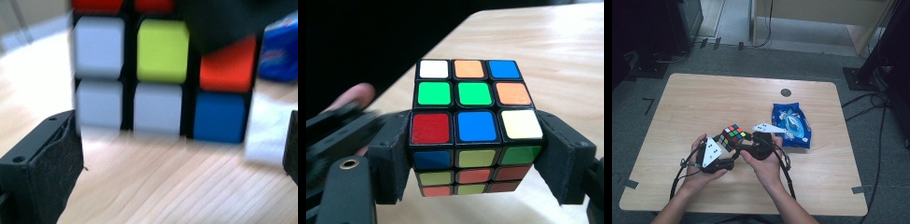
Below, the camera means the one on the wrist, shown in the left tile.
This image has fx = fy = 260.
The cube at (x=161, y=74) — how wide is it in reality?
1.6 centimeters
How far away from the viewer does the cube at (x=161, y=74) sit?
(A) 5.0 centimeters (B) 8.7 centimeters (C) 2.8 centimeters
B
